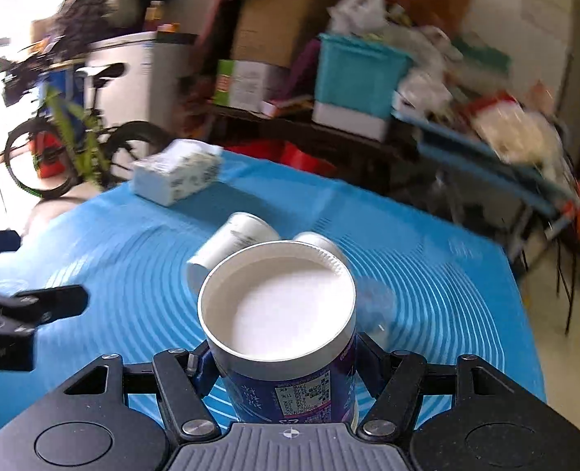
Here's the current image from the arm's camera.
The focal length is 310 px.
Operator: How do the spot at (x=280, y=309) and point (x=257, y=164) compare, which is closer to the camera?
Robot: spot at (x=280, y=309)
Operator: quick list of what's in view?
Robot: A white-lidded container between black gripper fingers, more white items behind it, a blue-covered table, a white box, a bicycle, a teal bin and shelves with bags and boxes.
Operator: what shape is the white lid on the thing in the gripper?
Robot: Round, like a flat disc
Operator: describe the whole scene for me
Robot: A black gripper is around a container with a white lid and a dark purple-blue label, over a table with a blue covering. Other white items and a small white box are on the table. The blurry background has a bicycle on the left and cluttered shelves with a teal bin, boxes and bags.
